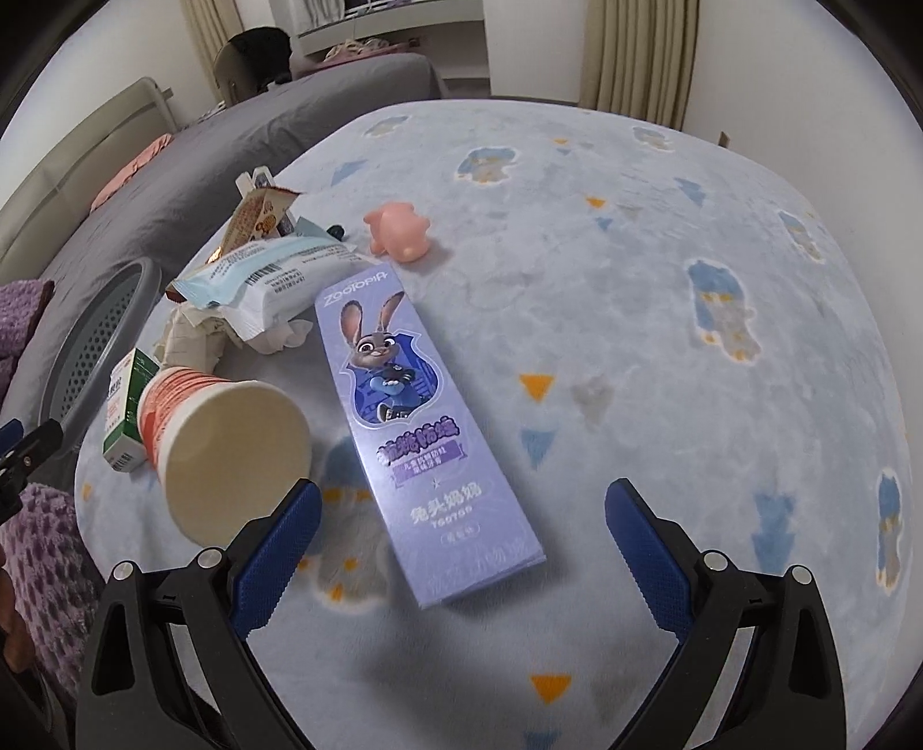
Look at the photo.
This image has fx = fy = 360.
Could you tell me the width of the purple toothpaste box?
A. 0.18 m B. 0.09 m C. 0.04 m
C
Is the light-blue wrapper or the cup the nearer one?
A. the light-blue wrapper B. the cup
B
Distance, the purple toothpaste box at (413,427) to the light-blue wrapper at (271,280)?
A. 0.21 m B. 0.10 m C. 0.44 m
B
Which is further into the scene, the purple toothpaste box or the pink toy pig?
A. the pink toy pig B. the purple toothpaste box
A
